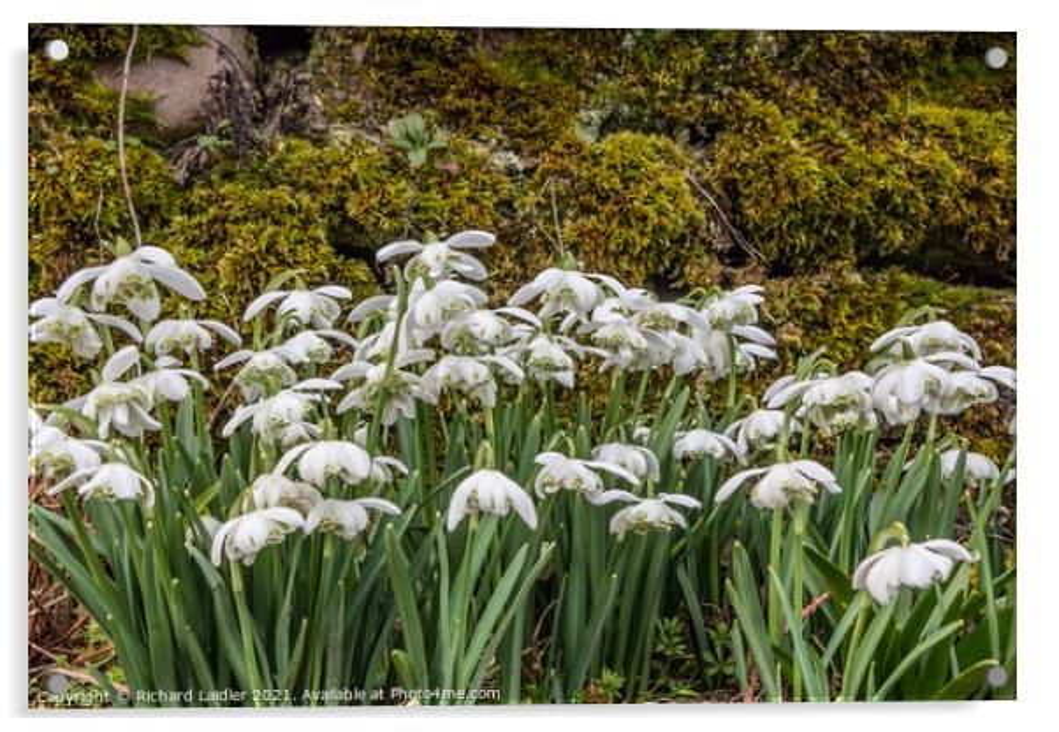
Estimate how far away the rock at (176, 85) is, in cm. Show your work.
Edges: (105, 85), (247, 29)
Real size: about 5.2 cm
Apparent size = sqrt((247 - 105)^2 + (85 - 29)^2) = 153 px
Focal length: about 3840 px
Depth = focal length * real size / apparent size = 3840 * 5.2 / 153 = 130.5 cm
